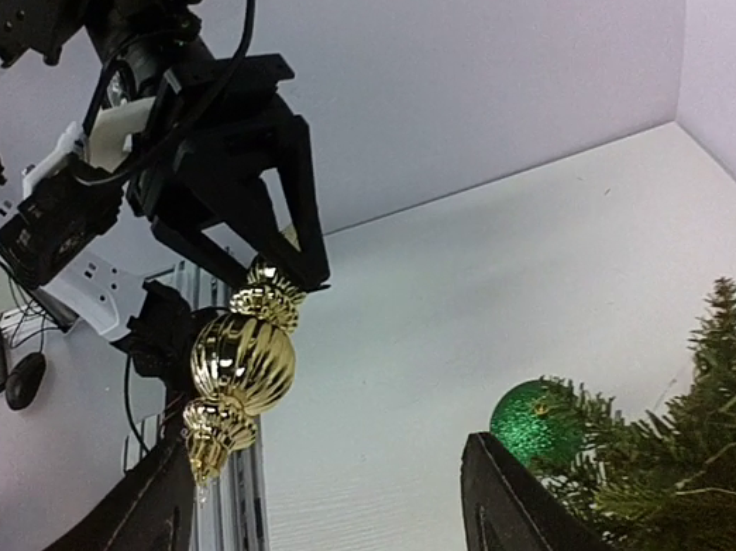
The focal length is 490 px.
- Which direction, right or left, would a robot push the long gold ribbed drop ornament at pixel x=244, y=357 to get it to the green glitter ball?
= right
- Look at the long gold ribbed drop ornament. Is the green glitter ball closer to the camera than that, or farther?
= farther
